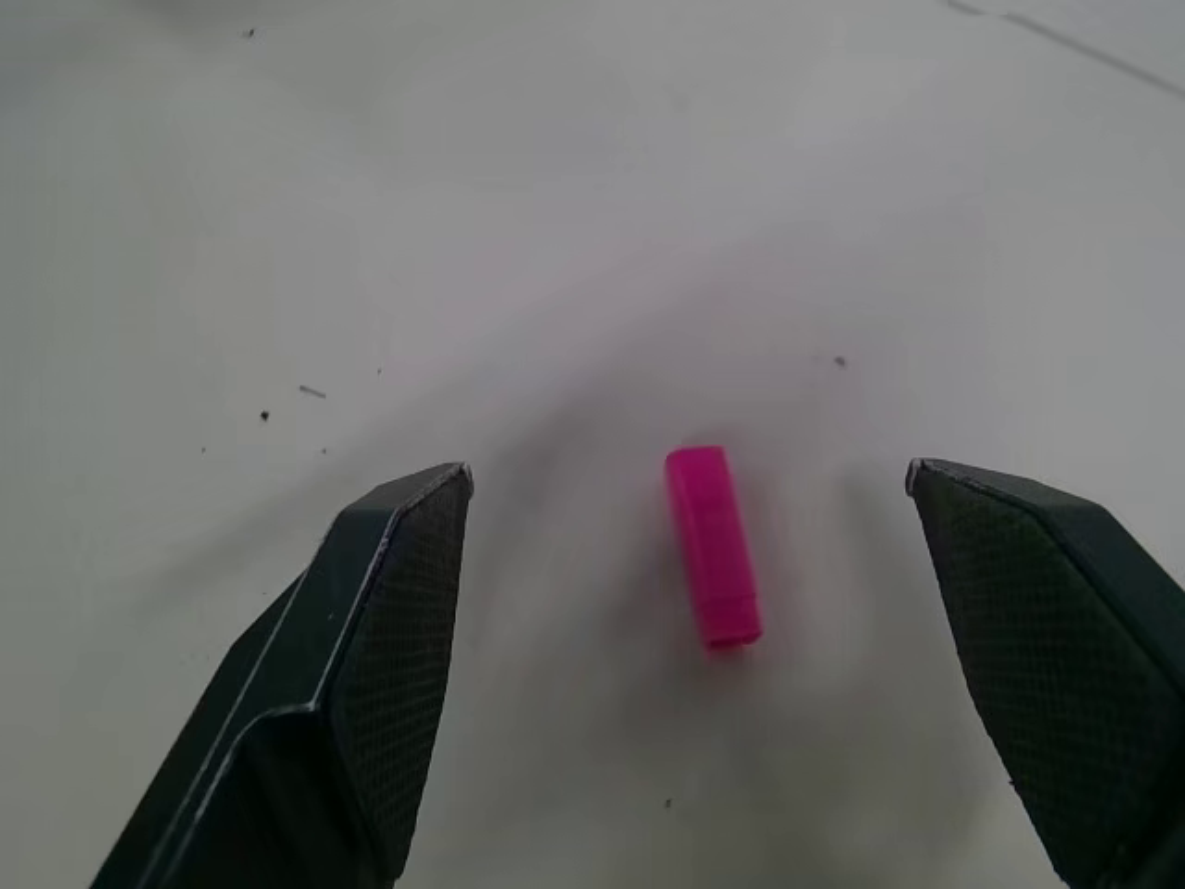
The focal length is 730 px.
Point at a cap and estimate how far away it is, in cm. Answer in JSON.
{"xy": [711, 547], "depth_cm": 11.7}
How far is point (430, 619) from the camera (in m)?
0.082
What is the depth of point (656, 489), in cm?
12.9
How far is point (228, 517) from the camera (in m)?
0.132
